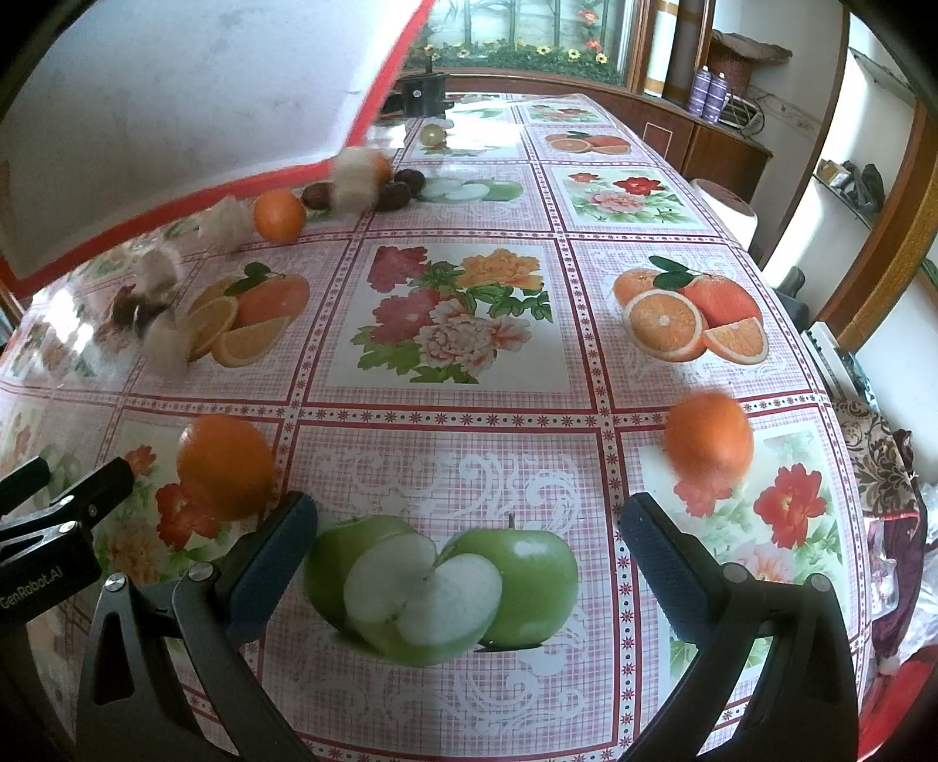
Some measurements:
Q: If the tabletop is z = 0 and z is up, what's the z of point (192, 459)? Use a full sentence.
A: Measured up from the tabletop, point (192, 459) is at 2.7 cm.
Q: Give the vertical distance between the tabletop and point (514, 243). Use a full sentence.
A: Point (514, 243) is 0.0 cm above the tabletop.
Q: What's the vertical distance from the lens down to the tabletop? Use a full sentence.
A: The camera is 11.3 cm above the tabletop.
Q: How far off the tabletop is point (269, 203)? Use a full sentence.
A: Measured up from the tabletop, point (269, 203) is at 3.1 cm.
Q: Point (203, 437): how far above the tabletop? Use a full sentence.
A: Point (203, 437) is 2.8 cm above the tabletop.
